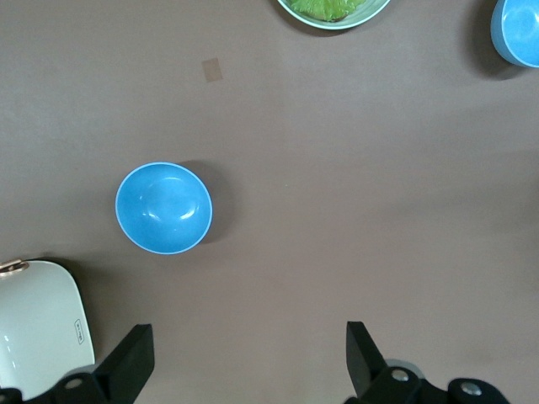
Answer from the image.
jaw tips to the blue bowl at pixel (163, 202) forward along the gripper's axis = 33.7cm
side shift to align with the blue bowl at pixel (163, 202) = left by 15.5cm
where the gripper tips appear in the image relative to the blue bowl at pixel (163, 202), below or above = below
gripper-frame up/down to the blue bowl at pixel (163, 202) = up by 3.8cm
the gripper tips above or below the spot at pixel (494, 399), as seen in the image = above
